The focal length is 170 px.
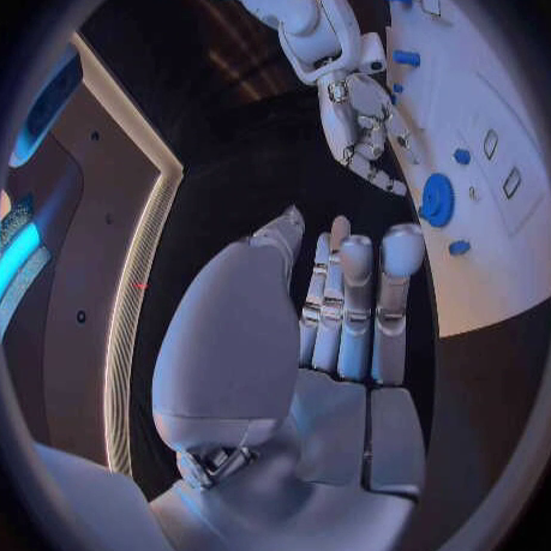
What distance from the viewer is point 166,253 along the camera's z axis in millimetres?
1144

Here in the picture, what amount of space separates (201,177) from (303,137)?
92.1 centimetres

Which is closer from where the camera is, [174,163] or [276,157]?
[276,157]

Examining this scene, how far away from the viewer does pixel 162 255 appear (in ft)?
3.801

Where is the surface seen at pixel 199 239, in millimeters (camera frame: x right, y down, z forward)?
(-516, -195, 1030)

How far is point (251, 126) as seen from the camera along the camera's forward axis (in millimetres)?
1218

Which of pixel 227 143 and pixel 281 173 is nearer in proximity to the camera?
pixel 281 173

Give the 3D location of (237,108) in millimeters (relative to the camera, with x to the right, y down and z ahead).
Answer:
(-354, -1193, 1139)

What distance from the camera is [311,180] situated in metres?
0.829

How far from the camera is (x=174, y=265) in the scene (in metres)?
1.058

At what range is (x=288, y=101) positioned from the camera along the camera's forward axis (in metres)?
1.054

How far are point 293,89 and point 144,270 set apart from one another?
5.605 feet

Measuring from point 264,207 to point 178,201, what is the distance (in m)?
0.979

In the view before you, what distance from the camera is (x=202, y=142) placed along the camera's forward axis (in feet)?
4.551

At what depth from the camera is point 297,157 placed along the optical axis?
91.9 centimetres

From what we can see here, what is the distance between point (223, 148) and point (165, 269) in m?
0.992

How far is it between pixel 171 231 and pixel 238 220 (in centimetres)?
71.8

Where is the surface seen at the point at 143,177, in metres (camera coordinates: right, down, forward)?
(-1.204, -0.705, 1.085)

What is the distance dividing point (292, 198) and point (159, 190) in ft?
4.236

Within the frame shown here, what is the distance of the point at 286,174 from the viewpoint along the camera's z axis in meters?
0.911
